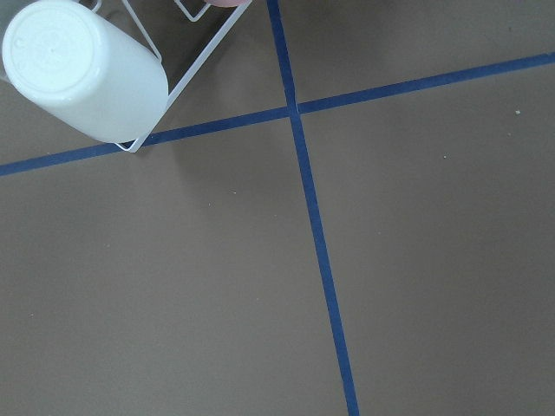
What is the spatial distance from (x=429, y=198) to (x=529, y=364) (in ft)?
0.583

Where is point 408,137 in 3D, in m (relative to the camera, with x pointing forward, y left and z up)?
(0.367, -0.119, 0.066)

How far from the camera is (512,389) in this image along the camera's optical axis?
0.368 m

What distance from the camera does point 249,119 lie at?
14.60 inches

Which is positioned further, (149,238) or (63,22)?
(149,238)

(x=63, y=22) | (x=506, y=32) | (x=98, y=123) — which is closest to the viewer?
(x=63, y=22)

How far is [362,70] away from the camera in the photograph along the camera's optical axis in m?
0.367

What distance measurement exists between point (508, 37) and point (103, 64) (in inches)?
13.54

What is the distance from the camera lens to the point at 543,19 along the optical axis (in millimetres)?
361

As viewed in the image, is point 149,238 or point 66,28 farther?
point 149,238

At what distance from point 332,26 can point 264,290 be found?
25.0 cm

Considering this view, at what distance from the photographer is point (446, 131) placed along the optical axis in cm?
36.6

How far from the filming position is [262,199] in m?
0.372

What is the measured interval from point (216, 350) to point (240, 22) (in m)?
0.303

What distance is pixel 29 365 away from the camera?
38.1 centimetres

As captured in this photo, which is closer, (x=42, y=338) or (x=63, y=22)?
(x=63, y=22)

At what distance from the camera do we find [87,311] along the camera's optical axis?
0.378 metres

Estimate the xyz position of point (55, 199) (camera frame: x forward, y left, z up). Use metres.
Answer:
(0.377, 0.208, 0.010)

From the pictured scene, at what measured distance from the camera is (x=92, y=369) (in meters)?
0.379

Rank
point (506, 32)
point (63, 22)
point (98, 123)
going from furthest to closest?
point (506, 32), point (98, 123), point (63, 22)

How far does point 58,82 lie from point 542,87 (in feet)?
1.270

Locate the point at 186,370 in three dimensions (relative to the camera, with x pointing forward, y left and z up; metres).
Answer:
(0.377, 0.085, -0.150)

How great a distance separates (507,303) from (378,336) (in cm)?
12.1
